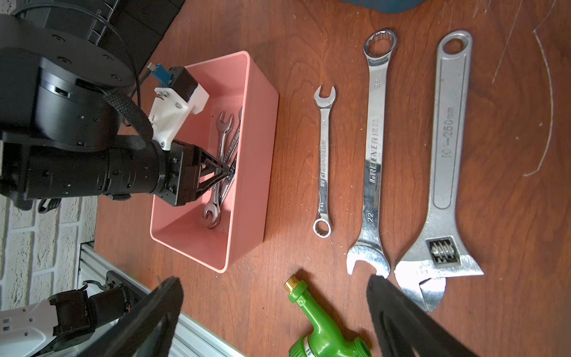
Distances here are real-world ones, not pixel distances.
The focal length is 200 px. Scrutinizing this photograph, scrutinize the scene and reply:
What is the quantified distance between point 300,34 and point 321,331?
353 mm

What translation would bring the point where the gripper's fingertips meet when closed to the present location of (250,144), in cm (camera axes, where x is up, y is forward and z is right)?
(8.5, 13.9, -3.3)

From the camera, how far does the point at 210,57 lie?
1.226ft

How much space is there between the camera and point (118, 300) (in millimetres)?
442

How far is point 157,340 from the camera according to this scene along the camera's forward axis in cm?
7.5

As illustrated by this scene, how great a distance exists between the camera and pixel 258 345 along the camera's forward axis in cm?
29.4

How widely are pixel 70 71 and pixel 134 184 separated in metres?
0.10

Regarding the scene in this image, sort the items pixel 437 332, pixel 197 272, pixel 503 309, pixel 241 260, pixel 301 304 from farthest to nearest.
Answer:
pixel 197 272 > pixel 241 260 > pixel 301 304 > pixel 503 309 > pixel 437 332

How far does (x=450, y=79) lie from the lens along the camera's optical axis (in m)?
0.19

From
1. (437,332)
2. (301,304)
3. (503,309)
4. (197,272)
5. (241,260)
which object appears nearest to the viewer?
(437,332)

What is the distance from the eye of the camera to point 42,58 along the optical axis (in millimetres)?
130

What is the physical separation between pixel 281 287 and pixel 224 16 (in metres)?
0.43

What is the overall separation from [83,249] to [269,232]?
0.71 meters

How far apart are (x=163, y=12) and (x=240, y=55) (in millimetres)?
338

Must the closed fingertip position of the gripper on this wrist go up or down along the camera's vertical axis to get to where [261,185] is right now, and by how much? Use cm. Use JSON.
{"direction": "up", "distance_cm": 3.9}

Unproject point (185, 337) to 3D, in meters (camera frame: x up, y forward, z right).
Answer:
(-0.282, 0.374, -0.173)

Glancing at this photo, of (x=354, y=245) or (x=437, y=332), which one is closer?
(x=437, y=332)

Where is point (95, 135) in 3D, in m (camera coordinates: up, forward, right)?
(0.030, 0.156, -0.143)

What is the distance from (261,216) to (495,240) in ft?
0.78

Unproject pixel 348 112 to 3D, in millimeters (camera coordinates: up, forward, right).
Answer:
(71, 242, 85)

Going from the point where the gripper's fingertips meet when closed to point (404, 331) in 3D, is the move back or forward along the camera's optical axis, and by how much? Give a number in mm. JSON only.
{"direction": "back", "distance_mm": 17}

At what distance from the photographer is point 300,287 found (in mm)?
243

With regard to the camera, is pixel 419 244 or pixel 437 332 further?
pixel 419 244

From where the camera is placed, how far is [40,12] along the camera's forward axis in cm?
35.0

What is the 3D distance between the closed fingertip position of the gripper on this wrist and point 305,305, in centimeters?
17.2

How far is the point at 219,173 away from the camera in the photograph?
0.30m

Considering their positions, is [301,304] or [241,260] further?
[241,260]
